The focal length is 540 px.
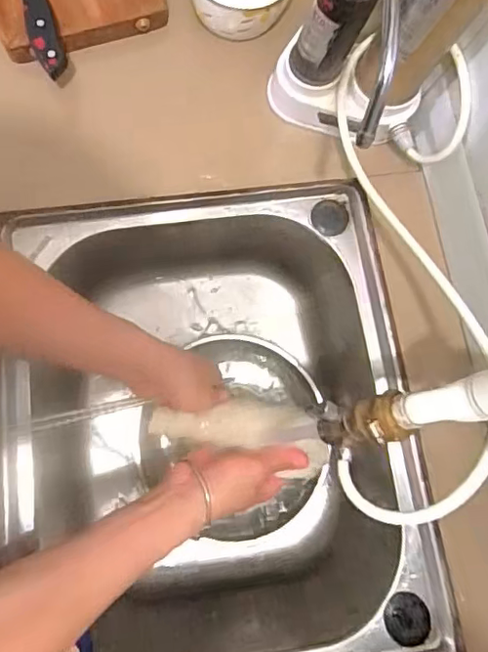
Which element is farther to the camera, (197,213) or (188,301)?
(188,301)

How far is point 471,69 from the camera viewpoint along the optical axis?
0.435 metres

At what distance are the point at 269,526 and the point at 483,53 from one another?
530mm

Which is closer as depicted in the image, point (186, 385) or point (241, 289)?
point (186, 385)

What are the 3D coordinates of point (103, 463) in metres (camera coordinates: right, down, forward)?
(-0.174, 0.160, 0.708)

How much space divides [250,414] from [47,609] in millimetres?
230

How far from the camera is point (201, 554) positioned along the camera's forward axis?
66.7 cm

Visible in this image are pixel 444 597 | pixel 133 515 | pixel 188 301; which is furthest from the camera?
pixel 188 301

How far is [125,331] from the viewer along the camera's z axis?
45.5 centimetres

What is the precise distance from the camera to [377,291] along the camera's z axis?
0.565 m

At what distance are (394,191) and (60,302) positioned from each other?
360 mm

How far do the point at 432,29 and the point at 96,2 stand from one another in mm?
348

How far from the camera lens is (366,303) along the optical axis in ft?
1.844

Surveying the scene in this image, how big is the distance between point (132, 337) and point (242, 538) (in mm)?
313

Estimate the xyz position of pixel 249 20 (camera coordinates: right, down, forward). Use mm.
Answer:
(6, -309, 501)

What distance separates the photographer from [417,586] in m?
0.541

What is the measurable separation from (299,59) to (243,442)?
0.364 metres

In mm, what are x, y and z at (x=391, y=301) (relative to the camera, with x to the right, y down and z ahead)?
(145, -30, 556)

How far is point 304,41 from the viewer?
0.448 metres

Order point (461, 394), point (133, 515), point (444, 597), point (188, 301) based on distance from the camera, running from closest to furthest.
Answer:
point (461, 394), point (133, 515), point (444, 597), point (188, 301)

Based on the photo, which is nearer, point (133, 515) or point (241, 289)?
point (133, 515)

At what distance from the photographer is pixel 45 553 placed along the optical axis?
0.438 m

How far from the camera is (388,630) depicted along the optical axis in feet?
1.765
